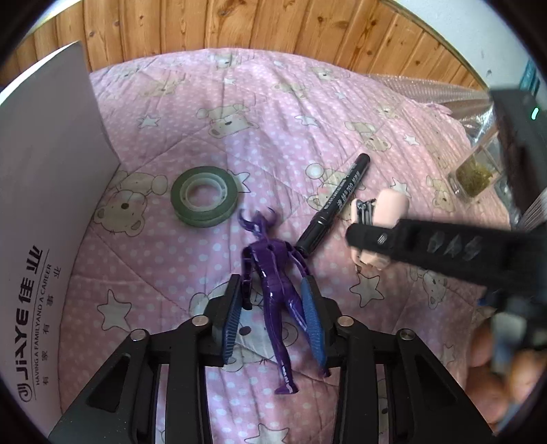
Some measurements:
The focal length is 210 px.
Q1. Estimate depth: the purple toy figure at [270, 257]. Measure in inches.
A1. Close to 4.7 inches.

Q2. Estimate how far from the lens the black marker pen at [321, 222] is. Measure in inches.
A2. Approximately 5.7 inches.

